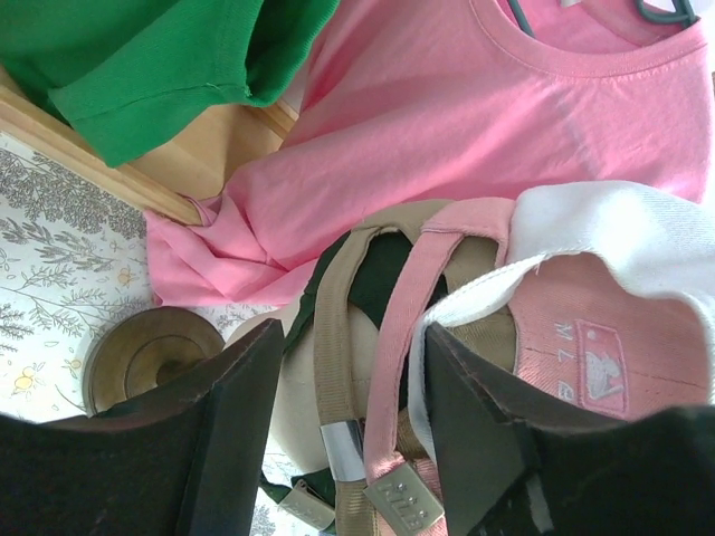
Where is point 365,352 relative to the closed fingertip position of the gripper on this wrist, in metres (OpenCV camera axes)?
(0.006, 0.010, 0.011)

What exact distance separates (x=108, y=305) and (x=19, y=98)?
20.4 cm

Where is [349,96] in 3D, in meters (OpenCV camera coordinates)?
(-0.012, -0.194, 0.472)

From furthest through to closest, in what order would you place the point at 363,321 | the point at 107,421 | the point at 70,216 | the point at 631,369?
the point at 70,216 → the point at 363,321 → the point at 631,369 → the point at 107,421

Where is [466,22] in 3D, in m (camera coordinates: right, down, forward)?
(0.090, -0.212, 0.363)

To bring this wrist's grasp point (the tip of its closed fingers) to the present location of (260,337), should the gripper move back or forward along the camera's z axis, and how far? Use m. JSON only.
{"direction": "back", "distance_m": 0.026}

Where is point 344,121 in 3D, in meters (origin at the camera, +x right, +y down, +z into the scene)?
(-0.017, -0.169, 0.479)

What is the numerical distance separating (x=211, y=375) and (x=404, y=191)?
36.7 centimetres

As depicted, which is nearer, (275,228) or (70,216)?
(70,216)

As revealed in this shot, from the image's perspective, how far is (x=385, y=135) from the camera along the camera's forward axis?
42.7 centimetres

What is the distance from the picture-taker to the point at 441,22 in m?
0.377

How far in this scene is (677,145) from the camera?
302 millimetres

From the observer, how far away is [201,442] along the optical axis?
0.248 ft

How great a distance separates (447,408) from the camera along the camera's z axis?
11.0 centimetres

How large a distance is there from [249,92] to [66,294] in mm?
310

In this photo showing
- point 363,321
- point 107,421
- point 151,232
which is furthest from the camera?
point 151,232

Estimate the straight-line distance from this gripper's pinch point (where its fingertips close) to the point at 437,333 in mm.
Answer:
34

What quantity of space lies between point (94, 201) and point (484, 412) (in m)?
0.496

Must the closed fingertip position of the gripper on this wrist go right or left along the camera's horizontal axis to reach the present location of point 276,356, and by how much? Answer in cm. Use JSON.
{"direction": "left", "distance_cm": 2.4}

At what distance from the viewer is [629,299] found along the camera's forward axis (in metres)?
0.139

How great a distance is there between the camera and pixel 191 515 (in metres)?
0.072

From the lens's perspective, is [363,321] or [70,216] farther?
[70,216]

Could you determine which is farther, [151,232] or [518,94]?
[151,232]

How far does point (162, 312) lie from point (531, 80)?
42.5cm

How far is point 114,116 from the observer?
1.069 feet

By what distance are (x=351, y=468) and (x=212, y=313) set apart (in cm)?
42.4

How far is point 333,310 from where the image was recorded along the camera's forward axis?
0.557ft
